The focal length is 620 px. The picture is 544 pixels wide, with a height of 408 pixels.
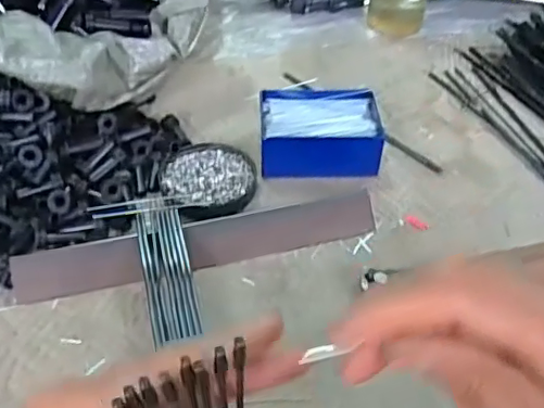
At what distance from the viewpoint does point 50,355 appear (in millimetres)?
427

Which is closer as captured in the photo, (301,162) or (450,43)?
(301,162)

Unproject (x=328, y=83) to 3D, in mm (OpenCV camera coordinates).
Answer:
(64, -137, 702)

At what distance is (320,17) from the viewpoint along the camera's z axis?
0.813 m

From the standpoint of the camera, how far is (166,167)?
56.3cm

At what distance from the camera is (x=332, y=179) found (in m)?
0.576

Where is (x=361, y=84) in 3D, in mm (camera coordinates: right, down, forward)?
(102, -137, 707)

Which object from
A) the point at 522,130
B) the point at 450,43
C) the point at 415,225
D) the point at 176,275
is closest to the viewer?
the point at 176,275

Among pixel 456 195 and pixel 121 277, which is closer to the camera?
pixel 121 277

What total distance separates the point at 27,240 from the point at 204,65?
0.321 metres

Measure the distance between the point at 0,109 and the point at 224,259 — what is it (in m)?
0.229

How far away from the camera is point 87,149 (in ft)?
1.804

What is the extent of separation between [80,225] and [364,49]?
0.424 meters

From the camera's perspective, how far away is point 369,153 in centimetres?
56.1

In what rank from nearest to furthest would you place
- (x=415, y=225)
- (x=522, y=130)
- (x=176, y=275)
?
(x=176, y=275) < (x=415, y=225) < (x=522, y=130)

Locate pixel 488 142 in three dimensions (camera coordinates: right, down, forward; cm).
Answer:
(21.6, -6.1, 61.7)

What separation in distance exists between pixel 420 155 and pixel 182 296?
28.1cm

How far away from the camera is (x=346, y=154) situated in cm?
56.3

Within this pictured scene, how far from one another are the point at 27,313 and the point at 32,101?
19.0cm

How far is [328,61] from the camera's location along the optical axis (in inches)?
28.83

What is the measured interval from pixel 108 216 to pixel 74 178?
0.067m

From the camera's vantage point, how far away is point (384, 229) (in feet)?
1.716
